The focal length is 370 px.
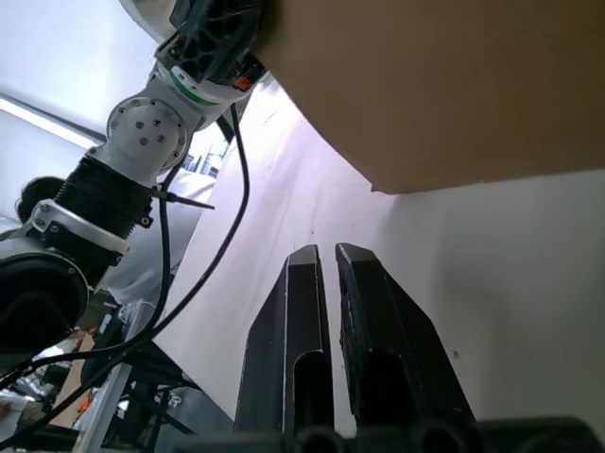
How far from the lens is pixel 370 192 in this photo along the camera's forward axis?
23.5 cm

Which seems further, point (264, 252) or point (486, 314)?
point (264, 252)

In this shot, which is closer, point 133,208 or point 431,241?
point 431,241

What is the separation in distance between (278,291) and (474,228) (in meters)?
0.113

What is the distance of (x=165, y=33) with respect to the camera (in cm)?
19.9

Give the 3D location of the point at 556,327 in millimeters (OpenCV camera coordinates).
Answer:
(82, 32, 117)

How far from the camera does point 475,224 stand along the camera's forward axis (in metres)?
0.157

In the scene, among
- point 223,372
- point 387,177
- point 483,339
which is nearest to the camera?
point 483,339

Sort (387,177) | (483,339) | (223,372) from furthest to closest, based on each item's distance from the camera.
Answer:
(223,372)
(387,177)
(483,339)

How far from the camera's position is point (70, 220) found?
0.243 m

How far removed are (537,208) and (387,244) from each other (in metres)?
0.077

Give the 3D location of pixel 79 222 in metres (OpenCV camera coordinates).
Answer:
(-0.145, -0.003, 0.245)

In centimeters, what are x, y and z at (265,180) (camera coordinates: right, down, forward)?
(-3.6, -5.1, 41.7)

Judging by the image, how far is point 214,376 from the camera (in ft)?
1.028

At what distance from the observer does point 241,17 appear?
0.465ft

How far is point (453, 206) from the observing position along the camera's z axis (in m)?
0.172

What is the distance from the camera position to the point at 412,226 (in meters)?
0.189

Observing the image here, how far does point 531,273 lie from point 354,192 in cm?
13.6

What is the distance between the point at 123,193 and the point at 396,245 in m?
0.187

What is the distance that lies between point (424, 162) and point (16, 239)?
0.250 metres

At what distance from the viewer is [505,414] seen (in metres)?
0.117

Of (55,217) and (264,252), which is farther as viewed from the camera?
(264,252)
